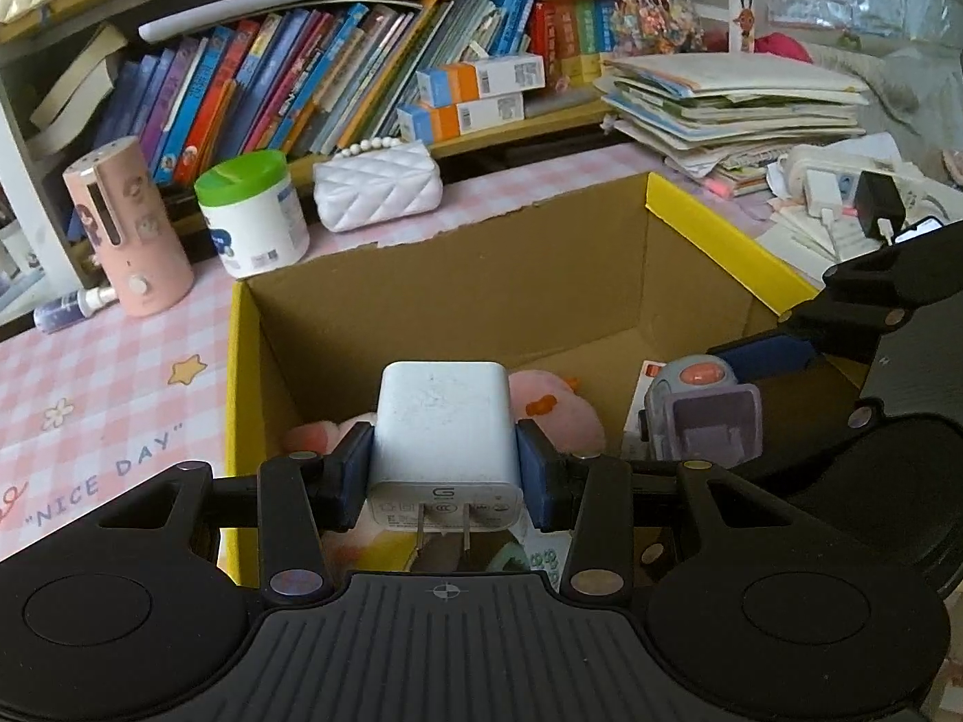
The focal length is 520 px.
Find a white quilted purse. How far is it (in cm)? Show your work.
Pixel: (379, 185)
Opposite edges: (313, 196), (437, 166)
Size in pixels = √((437 - 313)² + (196 - 166)²) = 128 px
Real size ≈ 12.3 cm
Distance = focal length · real size / size in pixels = 520 · 12.3 / 128 = 50.0 cm
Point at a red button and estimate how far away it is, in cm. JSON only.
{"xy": [704, 371], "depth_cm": 17.1}
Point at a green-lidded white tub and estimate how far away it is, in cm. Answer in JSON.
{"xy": [251, 213], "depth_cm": 42.3}
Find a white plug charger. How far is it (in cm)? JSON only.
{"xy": [444, 426], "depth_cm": 13.9}
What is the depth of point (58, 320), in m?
0.444
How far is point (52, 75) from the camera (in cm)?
42.3
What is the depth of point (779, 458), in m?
0.106
